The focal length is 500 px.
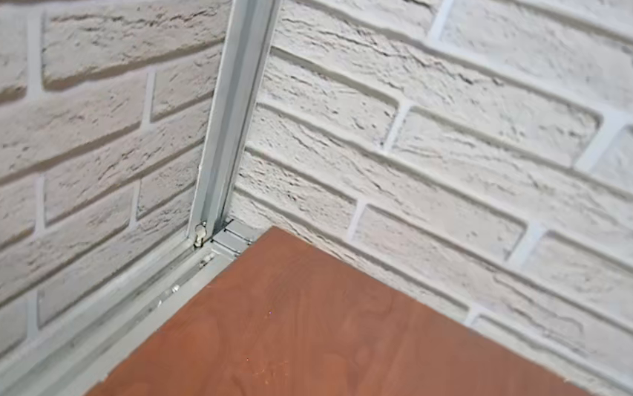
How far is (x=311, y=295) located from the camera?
0.478 metres

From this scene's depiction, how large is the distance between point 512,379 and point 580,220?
0.140 meters

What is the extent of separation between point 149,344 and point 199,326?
48 millimetres

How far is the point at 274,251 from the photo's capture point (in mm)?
520

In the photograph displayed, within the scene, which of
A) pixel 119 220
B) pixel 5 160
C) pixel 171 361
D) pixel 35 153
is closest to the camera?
pixel 5 160

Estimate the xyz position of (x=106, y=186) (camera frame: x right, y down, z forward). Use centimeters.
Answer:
(-16.9, -0.8, 38.5)

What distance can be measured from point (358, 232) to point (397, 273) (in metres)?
0.057

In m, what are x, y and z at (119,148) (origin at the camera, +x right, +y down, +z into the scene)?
(-0.156, -0.035, 0.384)

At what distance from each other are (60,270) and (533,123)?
0.401m

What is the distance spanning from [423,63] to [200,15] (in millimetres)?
193

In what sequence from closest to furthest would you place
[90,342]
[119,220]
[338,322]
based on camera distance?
[90,342] → [119,220] → [338,322]

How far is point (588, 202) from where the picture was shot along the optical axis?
472mm

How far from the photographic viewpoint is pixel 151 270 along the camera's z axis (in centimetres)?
48.7

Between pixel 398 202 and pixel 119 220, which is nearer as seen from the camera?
pixel 119 220

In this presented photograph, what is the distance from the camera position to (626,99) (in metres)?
0.445

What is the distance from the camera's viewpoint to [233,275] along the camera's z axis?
46.3 cm

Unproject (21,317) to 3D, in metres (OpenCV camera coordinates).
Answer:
(-0.222, 0.082, 0.338)

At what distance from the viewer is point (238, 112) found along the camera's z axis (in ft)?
1.693

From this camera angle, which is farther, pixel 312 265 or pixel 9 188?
pixel 312 265

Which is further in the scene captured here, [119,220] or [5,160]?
[119,220]

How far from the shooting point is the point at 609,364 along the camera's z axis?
0.498 m

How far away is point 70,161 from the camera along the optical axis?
1.091 feet

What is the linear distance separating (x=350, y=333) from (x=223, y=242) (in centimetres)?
17.4
